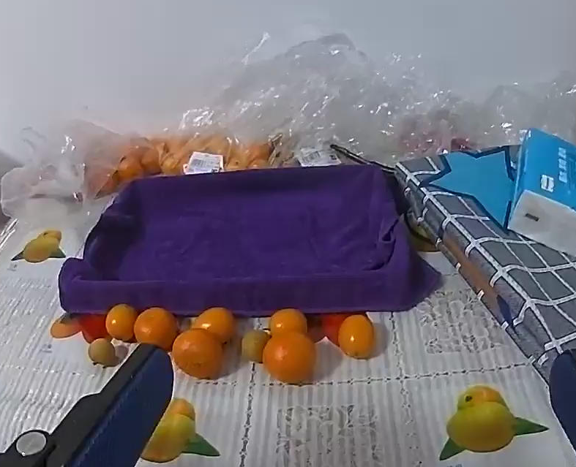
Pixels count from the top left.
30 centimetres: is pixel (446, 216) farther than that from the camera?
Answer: Yep
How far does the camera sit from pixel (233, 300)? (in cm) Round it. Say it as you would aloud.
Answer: Forty-one centimetres
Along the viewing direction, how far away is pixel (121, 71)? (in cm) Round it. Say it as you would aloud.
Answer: Sixty-seven centimetres
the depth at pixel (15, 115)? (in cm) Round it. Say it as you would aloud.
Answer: Seventy-two centimetres
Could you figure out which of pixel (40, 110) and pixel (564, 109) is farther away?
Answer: Pixel (40, 110)
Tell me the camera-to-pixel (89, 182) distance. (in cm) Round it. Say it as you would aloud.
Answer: Fifty-nine centimetres
